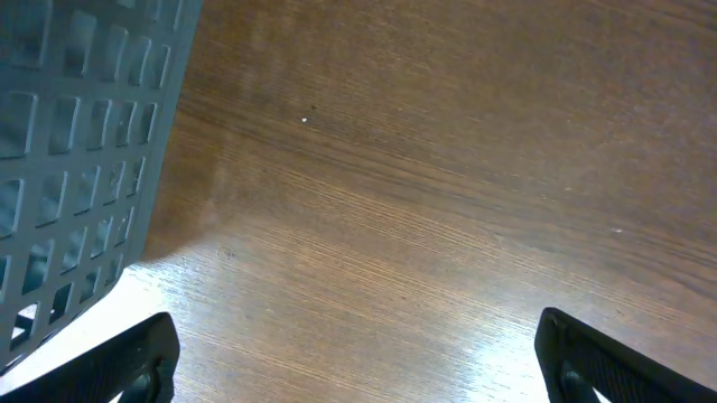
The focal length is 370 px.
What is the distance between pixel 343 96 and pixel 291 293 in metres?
0.163

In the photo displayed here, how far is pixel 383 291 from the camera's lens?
293mm

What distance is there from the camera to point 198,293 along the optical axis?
0.308 m

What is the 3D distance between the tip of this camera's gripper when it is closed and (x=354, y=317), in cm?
21.3

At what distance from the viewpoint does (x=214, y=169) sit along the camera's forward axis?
0.287 meters

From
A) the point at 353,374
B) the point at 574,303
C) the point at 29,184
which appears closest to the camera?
the point at 29,184

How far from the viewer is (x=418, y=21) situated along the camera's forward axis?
254 mm

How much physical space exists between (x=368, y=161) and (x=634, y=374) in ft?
0.737

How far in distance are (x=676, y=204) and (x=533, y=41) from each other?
0.157m

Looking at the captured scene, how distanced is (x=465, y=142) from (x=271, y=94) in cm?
14.8

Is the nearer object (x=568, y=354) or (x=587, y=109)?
(x=568, y=354)

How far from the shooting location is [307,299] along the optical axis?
0.984 feet

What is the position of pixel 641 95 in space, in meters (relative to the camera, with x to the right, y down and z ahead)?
(0.195, -0.074, 0.250)

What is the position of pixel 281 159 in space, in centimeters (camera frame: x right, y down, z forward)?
(-6.0, -3.3, 28.0)

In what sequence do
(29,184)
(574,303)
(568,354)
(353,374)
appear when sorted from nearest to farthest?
(568,354), (29,184), (574,303), (353,374)

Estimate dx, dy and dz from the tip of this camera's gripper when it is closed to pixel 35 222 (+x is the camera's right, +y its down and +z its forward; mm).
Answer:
(-148, -25, 70)

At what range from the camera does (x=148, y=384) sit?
8.6cm

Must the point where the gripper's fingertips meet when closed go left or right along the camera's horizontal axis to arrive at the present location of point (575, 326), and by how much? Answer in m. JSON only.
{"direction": "right", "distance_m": 0.049}

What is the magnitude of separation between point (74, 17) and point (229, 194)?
159mm

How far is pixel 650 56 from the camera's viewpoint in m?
0.245

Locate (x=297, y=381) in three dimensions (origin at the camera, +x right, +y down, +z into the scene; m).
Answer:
(-0.054, 0.155, 0.315)

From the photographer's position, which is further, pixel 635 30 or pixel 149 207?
pixel 149 207

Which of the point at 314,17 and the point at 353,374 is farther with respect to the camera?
the point at 353,374

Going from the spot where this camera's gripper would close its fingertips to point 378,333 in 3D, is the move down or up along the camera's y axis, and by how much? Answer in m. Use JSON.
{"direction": "down", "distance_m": 0.074}

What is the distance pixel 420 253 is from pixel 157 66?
22.2 centimetres

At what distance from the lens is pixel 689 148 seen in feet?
0.829

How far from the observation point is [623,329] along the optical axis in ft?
0.920
